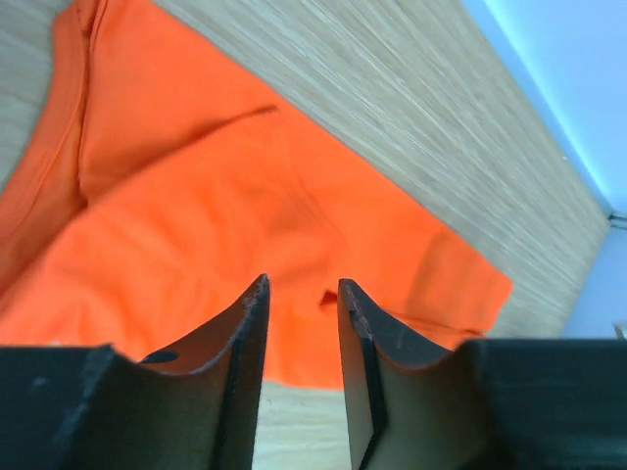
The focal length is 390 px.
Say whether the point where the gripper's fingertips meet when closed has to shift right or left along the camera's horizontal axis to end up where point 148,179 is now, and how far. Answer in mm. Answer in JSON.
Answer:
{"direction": "left", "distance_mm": 101}

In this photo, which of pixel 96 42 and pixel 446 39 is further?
pixel 446 39

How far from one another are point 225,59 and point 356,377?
236 mm

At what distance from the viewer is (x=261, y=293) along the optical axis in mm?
124

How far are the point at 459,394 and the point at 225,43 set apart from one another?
0.273m

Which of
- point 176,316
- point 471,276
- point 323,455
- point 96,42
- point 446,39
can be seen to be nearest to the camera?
point 96,42

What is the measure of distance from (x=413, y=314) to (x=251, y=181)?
0.887 ft

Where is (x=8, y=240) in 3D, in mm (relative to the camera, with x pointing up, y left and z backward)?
(-2, 170, -211)

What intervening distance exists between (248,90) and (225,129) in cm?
3.3

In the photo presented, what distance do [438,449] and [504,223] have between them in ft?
1.825

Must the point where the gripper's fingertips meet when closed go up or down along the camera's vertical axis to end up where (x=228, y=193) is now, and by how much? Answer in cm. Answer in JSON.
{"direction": "up", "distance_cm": 5.0}

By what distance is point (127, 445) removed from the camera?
35 millimetres

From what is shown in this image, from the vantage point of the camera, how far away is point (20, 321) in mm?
207

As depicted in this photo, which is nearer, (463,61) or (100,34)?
(100,34)

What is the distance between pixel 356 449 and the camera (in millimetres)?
88

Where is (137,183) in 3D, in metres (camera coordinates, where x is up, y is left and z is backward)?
(0.033, 0.109, -0.236)

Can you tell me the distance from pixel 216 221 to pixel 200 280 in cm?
4.3

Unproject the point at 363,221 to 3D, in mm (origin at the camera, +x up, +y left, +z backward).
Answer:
(15, -47, -368)

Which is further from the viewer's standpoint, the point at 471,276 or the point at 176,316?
the point at 471,276

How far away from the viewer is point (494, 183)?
49.6 centimetres

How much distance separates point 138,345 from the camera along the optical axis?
25.4 cm

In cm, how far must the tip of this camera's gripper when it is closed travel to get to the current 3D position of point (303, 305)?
19.9

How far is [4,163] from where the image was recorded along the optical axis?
20.5 centimetres

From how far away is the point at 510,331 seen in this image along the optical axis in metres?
0.649

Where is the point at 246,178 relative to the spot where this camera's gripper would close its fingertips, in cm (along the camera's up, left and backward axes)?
(6.1, 4.6, -13.2)

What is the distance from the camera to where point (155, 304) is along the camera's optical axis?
0.253 metres

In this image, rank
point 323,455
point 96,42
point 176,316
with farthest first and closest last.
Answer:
point 323,455 > point 176,316 > point 96,42
